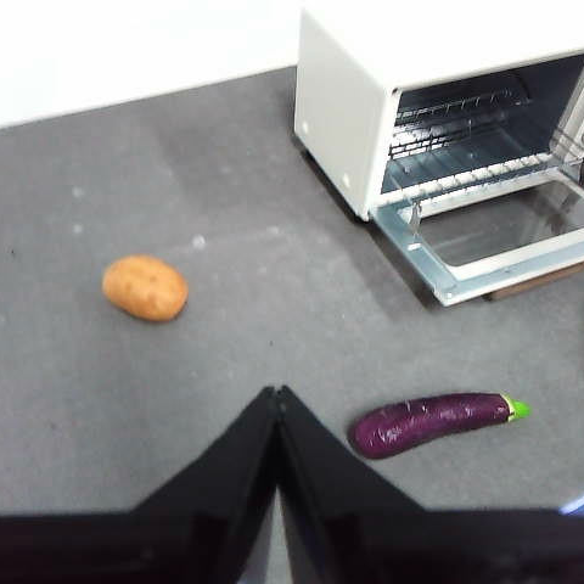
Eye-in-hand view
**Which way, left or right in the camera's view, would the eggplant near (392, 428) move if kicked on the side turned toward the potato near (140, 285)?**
Right

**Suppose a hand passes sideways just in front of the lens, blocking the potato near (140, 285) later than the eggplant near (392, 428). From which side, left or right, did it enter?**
Right

